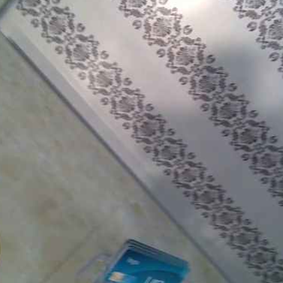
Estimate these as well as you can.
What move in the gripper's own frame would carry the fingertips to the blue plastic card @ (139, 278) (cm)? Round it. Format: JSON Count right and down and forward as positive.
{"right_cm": 0, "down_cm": 15, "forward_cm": 10}
